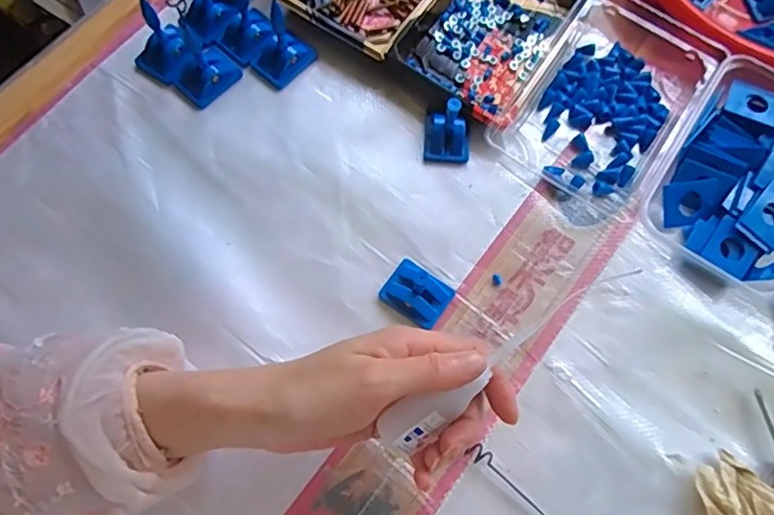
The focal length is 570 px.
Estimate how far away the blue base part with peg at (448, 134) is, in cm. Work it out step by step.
Edges: (450, 97), (450, 163)
Actual size ~ 4.8 cm
Size in the image = 163 - 97 = 66 px
Distance = focal length * actual size / size in the image = 570 * 4.8 / 66 = 41.5 cm
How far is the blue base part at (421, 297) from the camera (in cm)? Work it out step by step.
Edges: (390, 276), (444, 311)
Actual size ~ 4.4 cm
Size in the image = sqrt((444 - 390)**2 + (311 - 276)**2) = 64 px
Distance = focal length * actual size / size in the image = 570 * 4.4 / 64 = 39.2 cm
